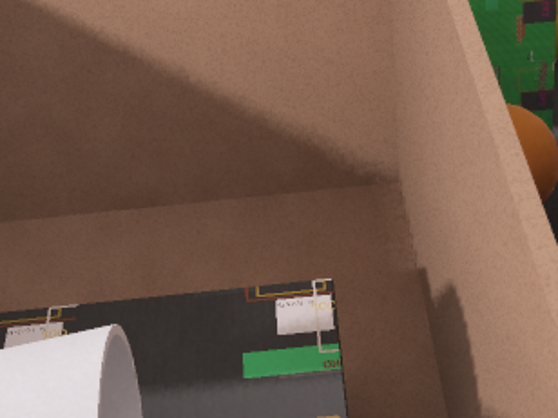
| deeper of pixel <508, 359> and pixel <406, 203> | Pixel <406, 203> |
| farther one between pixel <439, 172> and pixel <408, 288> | Pixel <408, 288> |
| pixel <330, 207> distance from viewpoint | 651mm |
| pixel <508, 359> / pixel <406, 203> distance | 304mm |
